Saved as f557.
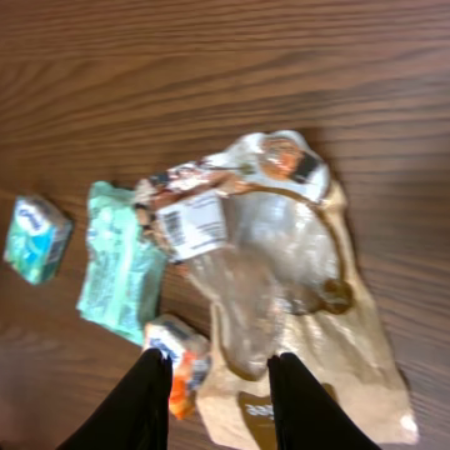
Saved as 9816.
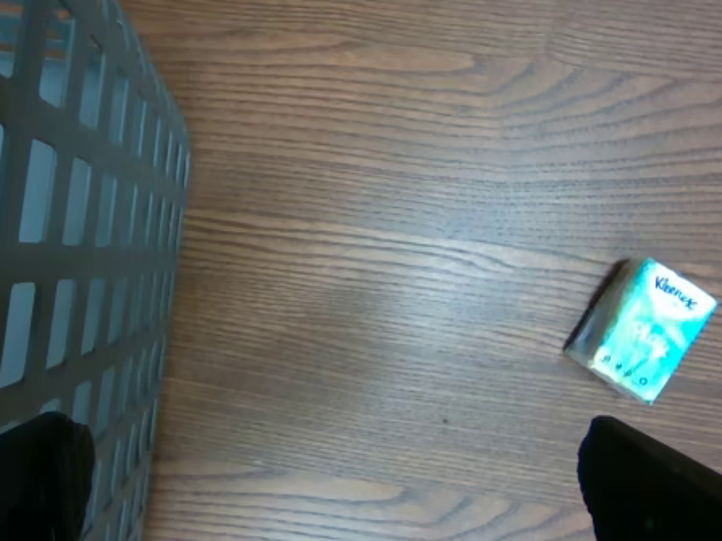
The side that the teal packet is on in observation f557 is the left.
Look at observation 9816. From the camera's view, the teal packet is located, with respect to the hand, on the right.
